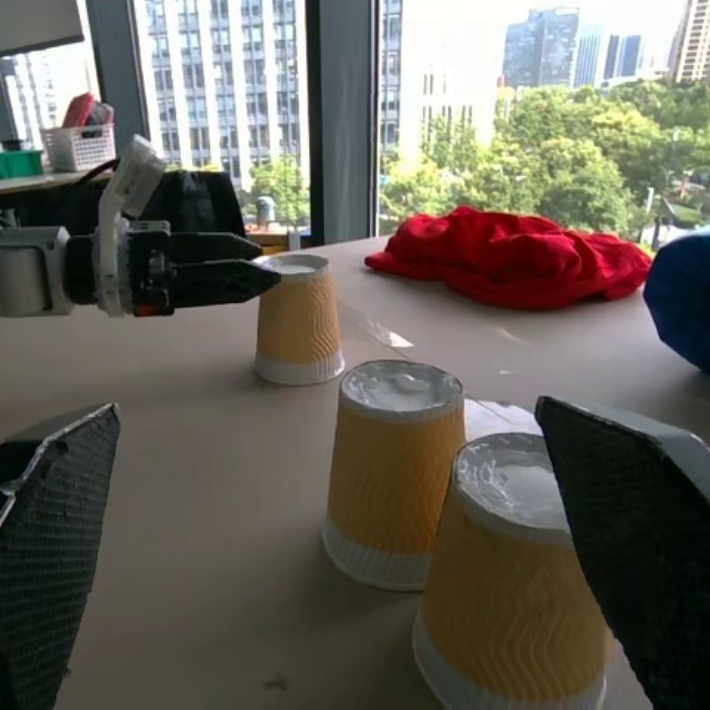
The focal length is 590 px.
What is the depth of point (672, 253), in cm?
40.6
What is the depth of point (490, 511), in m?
0.183
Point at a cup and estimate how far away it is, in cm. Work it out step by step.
Location: (299, 326)
Endpoints: (299, 255), (299, 383)
Apparent size = 383 − 255 = 128 px
True size ≈ 9.6 cm
Depth = focal length × true size ÷ apparent size = 590 × 9.6 ÷ 128 = 44.2 cm
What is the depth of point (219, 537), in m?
0.299
